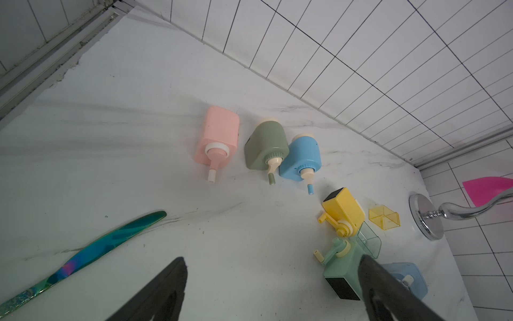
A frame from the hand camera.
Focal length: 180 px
What lateral correction lines the TCP up with the pink soap dispenser? A rough figure will do.
Answer: Something like 0.07 m to the left.
depth from camera for the pink soap dispenser
A rough figure will do.
Answer: The camera is 0.26 m from the pink soap dispenser.
